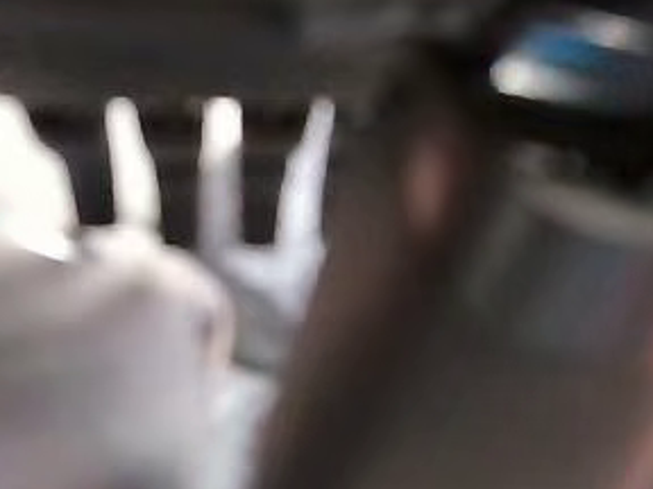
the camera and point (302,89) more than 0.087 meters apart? no
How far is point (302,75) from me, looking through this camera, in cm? 6 centimeters
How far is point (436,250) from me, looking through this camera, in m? 0.05 meters
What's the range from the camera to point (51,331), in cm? 11 centimeters
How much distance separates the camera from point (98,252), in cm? 18 centimeters
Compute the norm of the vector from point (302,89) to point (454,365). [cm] 3 centimeters
